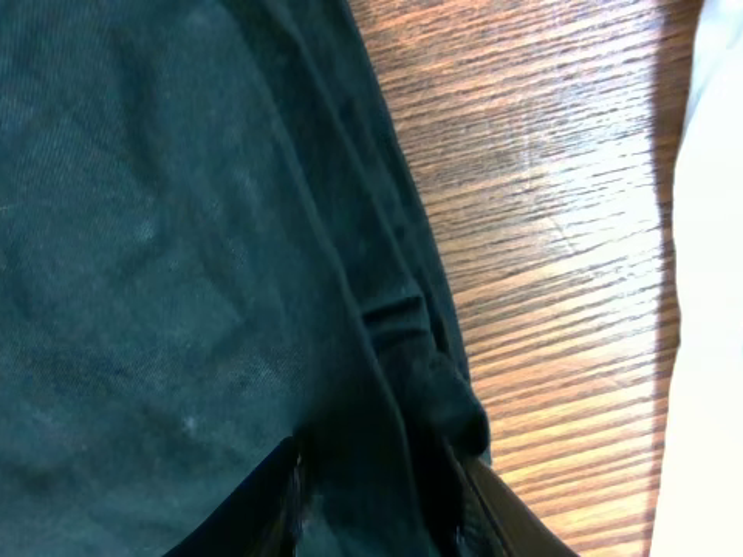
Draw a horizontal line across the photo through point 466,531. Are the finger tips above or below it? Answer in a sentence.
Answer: In the photo, the finger tips are above point 466,531.
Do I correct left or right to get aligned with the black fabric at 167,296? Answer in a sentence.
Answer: Aligning the TCP with the black fabric at 167,296 requires a shift to the left.
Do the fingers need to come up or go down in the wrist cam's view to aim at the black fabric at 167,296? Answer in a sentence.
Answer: To point right at the black fabric at 167,296, the image-frame shift for the gripper is up.
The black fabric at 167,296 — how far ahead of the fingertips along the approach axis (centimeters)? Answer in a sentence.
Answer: The forward distance from the fingertips along the gripper's axis to the black fabric at 167,296 is 1.9 centimeters.
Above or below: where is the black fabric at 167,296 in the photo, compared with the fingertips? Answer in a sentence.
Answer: The black fabric at 167,296 appears above the fingertips in the photo.
